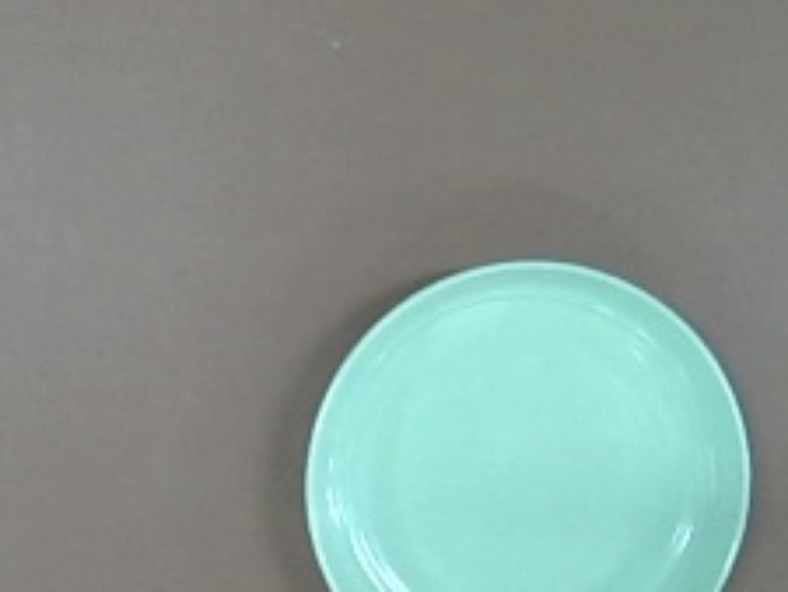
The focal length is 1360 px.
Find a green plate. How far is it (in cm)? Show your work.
Location: (527, 485)
Edges: (306, 483), (751, 483)
Apparent span = 751 - 306 = 445 px
True span ~ 20.0 cm
Distance = focal length * true span / apparent span = 1360 * 20.0 / 445 = 61.1 cm
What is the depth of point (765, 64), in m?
0.61
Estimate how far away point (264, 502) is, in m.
0.63
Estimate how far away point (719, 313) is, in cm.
62.8
